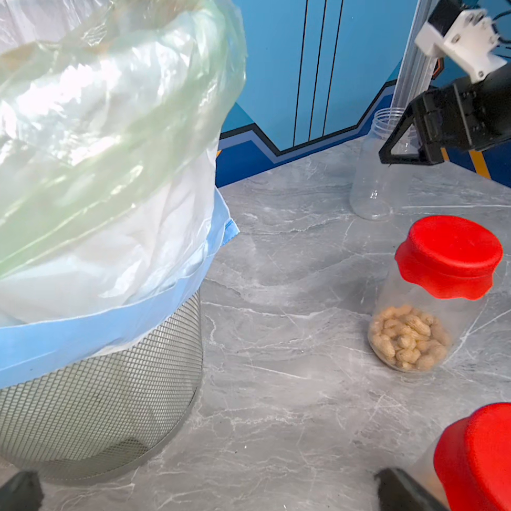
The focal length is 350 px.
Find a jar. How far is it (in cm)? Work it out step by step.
Pixel: (430, 300)
Edge pixels: (400, 370), (465, 219)
Span in the image = √((465 - 400)² + (370 - 219)²) = 164 px
True span ≈ 14.0 cm
Distance = focal length × true span / span in the image = 350 × 14.0 / 164 = 29.9 cm
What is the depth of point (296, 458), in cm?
30.3
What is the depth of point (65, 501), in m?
0.290
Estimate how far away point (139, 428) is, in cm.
26.5
